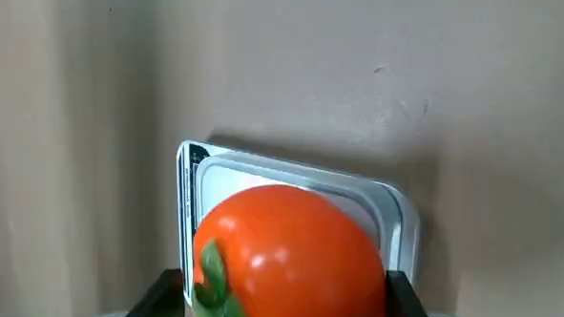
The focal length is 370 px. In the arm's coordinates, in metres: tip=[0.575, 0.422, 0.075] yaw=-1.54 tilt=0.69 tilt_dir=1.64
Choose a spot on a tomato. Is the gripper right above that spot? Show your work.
Tomato: pixel (287, 274)
Where the gripper would land: (286, 276)
Gap right in the image ≈ 0.024 m
Gap up in the image ≈ 0.017 m
Image right, in the arm's axes = (cos(yaw), sin(yaw)) = (cos(-1.54), sin(-1.54)) = (0.031, -1.000)
Image up, in the arm's axes = (-sin(yaw), cos(yaw)) = (1.000, 0.031)
Move = gap right × image right + gap up × image up = 0.024 × (0.031, -1.000) + 0.017 × (1.000, 0.031) = (0.018, -0.023) m
New position = tip + move = (0.575, 0.422) + (0.018, -0.023) = (0.593, 0.399) m
Distance to move = √(0.018² + (-0.023)²) = 0.029 m
Lined up (within 0.02 m)? 0.029 ≥ 0.02, so no
